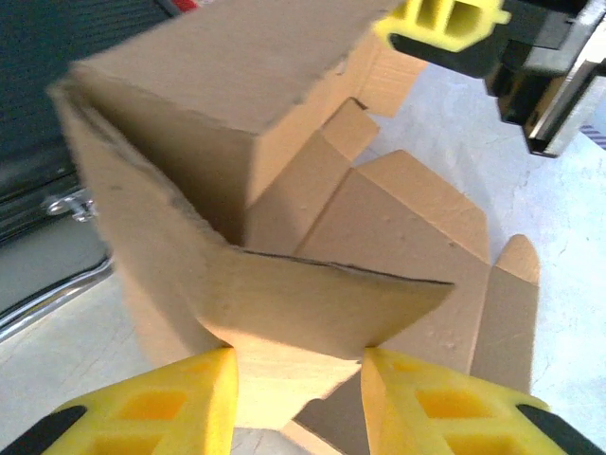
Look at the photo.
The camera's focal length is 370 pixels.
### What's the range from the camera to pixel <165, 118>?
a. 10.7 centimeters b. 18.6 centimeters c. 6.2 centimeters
c

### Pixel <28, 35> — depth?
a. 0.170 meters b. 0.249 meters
a

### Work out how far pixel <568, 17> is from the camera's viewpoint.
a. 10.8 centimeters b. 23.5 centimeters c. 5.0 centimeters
a

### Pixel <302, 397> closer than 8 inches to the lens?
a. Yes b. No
a

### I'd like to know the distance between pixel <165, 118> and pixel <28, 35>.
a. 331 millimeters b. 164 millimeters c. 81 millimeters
b

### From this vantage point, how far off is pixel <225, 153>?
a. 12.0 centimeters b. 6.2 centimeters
b

